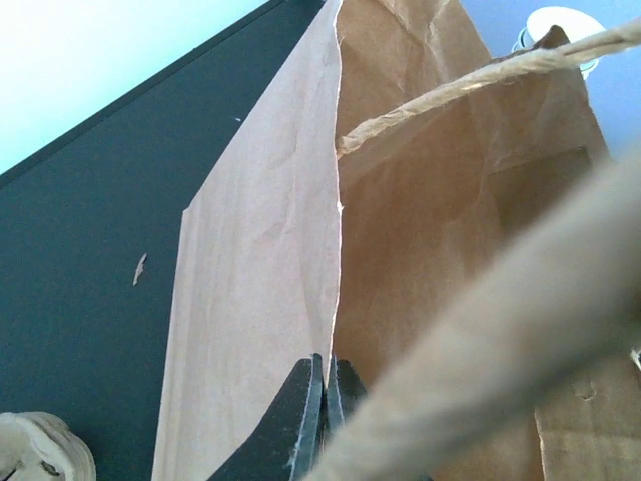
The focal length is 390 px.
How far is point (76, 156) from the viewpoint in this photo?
52.7 cm

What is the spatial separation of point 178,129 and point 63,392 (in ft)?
1.172

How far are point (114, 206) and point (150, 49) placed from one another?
264mm

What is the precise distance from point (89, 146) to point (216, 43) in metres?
0.268

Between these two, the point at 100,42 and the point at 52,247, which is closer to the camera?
the point at 52,247

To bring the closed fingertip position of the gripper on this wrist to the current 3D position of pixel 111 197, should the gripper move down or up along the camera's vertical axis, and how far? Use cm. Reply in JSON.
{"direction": "up", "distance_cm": 9.1}

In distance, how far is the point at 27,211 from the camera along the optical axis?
48.6 cm

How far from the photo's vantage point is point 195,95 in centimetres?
58.7

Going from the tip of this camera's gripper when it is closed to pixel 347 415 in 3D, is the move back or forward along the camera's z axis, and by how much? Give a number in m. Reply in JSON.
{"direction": "back", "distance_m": 0.032}

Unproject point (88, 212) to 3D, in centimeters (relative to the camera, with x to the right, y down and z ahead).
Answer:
(-29.3, -3.8, 48.9)

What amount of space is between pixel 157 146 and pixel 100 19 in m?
0.173

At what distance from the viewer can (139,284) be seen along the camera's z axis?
0.450 m

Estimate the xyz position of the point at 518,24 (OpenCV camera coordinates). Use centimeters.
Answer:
(29.0, -32.3, 57.4)

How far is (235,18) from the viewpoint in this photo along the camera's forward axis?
2.259 ft

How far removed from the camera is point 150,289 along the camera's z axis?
448mm

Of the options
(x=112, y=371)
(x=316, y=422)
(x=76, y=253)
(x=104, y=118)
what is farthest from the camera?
(x=104, y=118)

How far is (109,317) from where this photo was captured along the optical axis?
431 millimetres

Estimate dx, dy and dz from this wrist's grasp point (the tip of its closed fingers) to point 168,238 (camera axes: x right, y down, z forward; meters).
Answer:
(-0.187, -0.038, 0.382)

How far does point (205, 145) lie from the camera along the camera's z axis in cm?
54.5

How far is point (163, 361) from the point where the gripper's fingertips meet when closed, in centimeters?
37.0

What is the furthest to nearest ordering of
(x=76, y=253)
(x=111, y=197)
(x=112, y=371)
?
1. (x=111, y=197)
2. (x=76, y=253)
3. (x=112, y=371)

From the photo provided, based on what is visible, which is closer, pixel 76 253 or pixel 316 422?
pixel 316 422

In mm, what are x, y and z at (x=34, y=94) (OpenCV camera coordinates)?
(-366, -189, 495)

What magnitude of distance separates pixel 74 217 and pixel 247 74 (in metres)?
0.327

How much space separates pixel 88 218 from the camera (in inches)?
19.11

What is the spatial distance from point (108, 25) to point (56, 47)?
0.243ft

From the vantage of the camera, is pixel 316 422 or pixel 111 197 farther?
pixel 111 197
